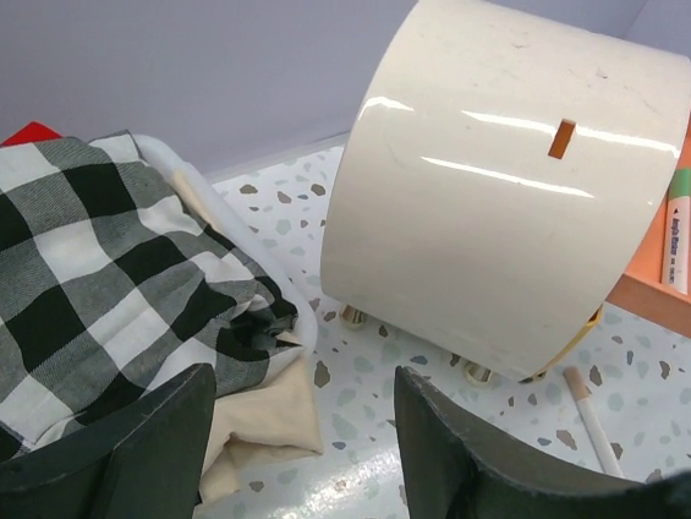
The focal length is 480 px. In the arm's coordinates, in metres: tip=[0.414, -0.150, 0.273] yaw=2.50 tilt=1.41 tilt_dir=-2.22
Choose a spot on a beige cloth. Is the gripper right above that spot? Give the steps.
Beige cloth: at (266, 422)
Where the gripper would land: (296, 511)
Gap right in the picture ~ -0.018 m
Gap up in the picture ~ 0.024 m
Picture right, in the arm's axes = (cos(yaw), sin(yaw)) = (cos(2.50), sin(2.50)) = (-0.801, 0.598)
Picture up, in the arm's axes = (-sin(yaw), cos(yaw)) = (-0.598, -0.801)
Move = gap right * picture right + gap up * picture up = -0.018 * (-0.801, 0.598) + 0.024 * (-0.598, -0.801) = (0.000, -0.030) m
Target = tip + move = (0.414, -0.150) + (0.000, -0.030) = (0.414, -0.180) m
Distance to move = sqrt(0.000**2 + (-0.030)**2) = 0.030 m
Lined up (within 0.02 m)? 0.030 >= 0.02, so no
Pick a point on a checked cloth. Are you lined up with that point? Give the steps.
Checked cloth: at (81, 288)
Where the gripper would land: (296, 511)
Gap right in the picture ~ -0.144 m
Gap up in the picture ~ 0.113 m
Picture right, in the arm's axes = (cos(yaw), sin(yaw)) = (cos(2.50), sin(2.50)) = (-0.801, 0.598)
Picture up, in the arm's axes = (-sin(yaw), cos(yaw)) = (-0.598, -0.801)
Move = gap right * picture right + gap up * picture up = -0.144 * (-0.801, 0.598) + 0.113 * (-0.598, -0.801) = (0.048, -0.177) m
Target = tip + move = (0.414, -0.150) + (0.048, -0.177) = (0.462, -0.327) m
Distance to move = sqrt(0.048**2 + (-0.177)**2) = 0.183 m
Lined up (within 0.02 m)? 0.183 >= 0.02, so no
